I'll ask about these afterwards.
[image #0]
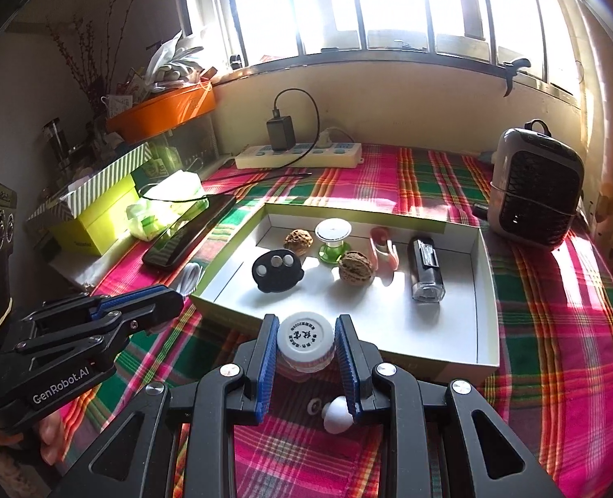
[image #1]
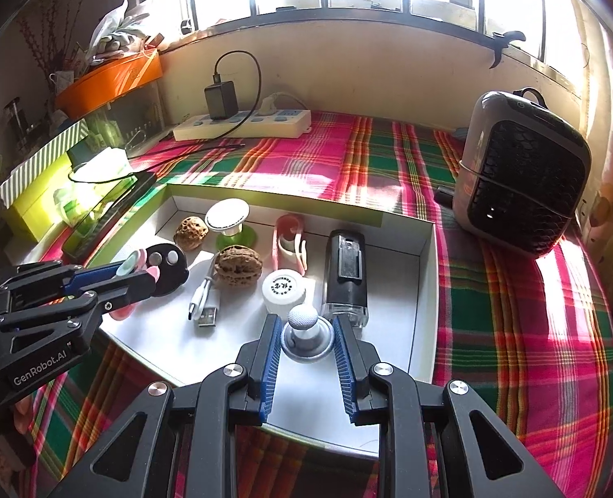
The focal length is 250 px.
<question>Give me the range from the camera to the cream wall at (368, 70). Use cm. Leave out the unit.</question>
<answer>35.2</answer>
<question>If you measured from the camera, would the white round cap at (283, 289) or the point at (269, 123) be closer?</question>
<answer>white round cap at (283, 289)</answer>
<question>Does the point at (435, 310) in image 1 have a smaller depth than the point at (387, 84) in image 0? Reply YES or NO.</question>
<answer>YES</answer>
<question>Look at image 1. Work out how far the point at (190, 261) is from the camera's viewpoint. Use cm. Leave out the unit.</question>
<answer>19.0</answer>
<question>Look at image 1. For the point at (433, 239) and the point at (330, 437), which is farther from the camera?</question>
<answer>point at (433, 239)</answer>
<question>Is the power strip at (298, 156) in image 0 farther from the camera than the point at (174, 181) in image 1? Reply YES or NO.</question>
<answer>YES</answer>
